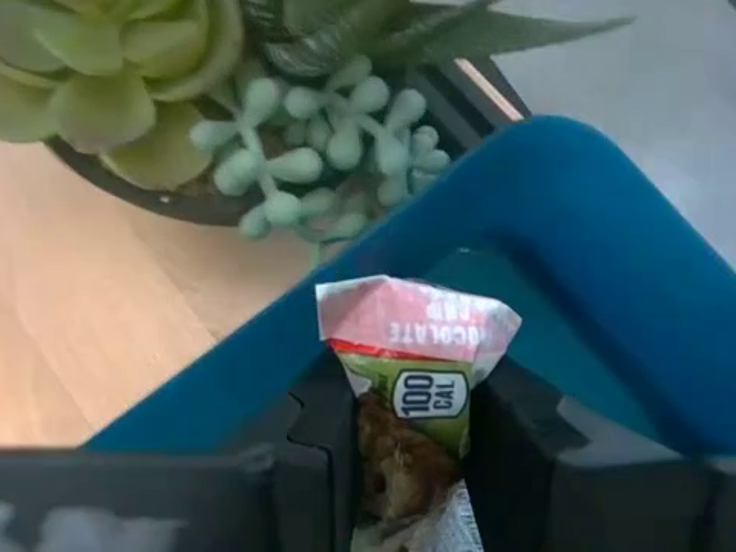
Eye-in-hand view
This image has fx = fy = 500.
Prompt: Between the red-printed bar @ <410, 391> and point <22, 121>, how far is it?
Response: 98 millimeters

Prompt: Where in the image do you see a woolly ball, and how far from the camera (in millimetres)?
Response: I don't see the woolly ball anywhere in the frame.

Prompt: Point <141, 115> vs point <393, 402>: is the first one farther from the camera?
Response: yes

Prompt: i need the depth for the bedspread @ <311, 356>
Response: This photo doesn't show any bedspread.

